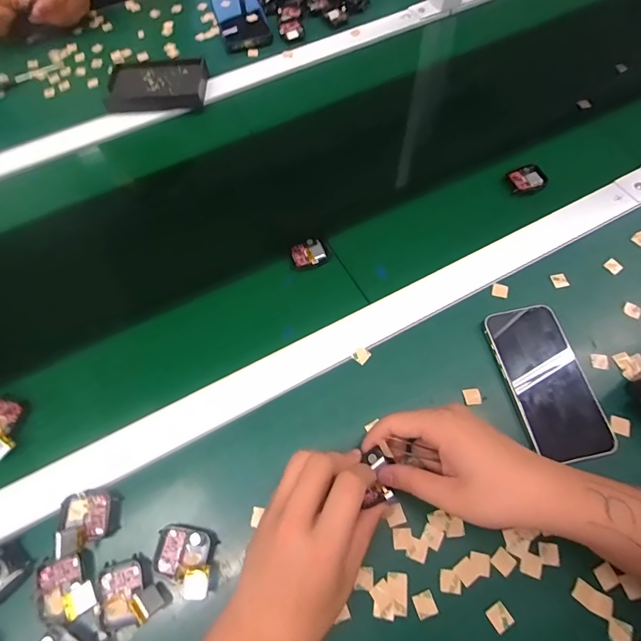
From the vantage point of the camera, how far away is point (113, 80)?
0.58 meters

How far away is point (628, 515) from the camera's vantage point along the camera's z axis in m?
0.26

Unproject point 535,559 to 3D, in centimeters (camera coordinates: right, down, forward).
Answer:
(17.3, 19.2, 31.7)

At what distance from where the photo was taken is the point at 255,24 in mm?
640

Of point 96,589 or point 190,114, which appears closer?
point 96,589

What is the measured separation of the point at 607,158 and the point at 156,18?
29.68 inches

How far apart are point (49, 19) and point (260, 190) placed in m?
0.41

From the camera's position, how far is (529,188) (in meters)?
0.47

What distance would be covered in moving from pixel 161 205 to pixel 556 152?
0.65 metres

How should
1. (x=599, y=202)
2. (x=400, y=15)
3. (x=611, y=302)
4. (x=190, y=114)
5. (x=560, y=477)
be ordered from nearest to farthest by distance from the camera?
1. (x=560, y=477)
2. (x=611, y=302)
3. (x=599, y=202)
4. (x=190, y=114)
5. (x=400, y=15)

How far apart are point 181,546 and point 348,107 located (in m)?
0.95

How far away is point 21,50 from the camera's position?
650mm

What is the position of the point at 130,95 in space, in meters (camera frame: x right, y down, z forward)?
(-0.272, -0.322, 0.564)

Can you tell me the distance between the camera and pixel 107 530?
0.33 metres

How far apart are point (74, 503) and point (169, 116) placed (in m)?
0.50

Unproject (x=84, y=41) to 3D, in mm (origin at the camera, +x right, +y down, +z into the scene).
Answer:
(-395, -468, 662)

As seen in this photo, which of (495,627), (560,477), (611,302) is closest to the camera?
(560,477)

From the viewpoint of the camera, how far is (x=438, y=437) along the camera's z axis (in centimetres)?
28.6

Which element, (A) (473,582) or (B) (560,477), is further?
(A) (473,582)

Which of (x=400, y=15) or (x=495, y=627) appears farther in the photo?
(x=400, y=15)

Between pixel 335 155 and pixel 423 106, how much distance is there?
0.27 metres

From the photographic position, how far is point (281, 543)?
256 millimetres

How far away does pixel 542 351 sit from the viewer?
382mm
